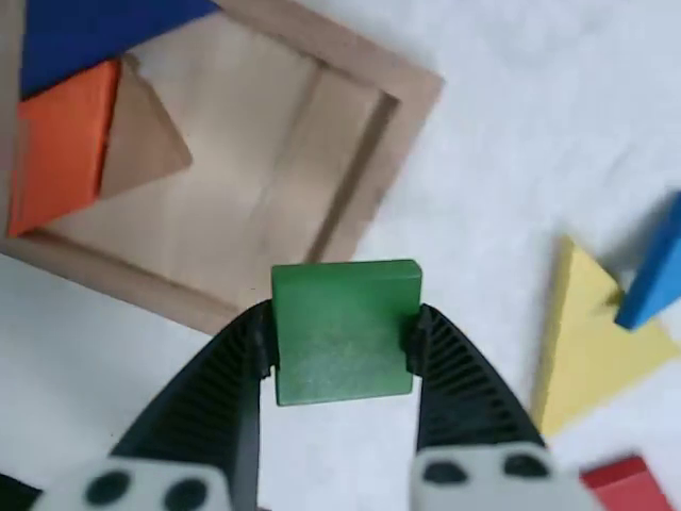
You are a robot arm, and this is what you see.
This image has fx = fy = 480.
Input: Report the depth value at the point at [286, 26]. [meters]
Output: about 0.135 m
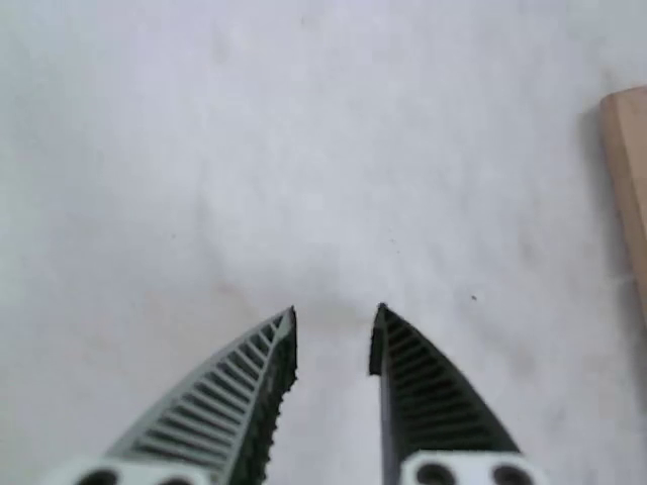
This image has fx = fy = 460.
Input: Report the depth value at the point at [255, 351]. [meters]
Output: about 0.107 m
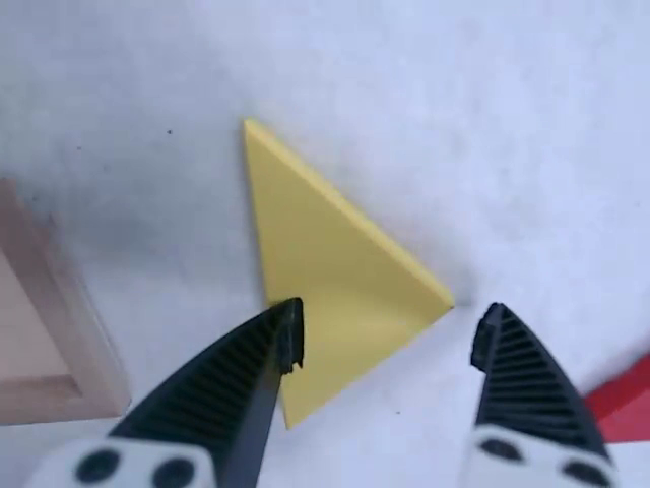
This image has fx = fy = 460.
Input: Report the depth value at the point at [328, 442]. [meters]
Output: about 0.148 m
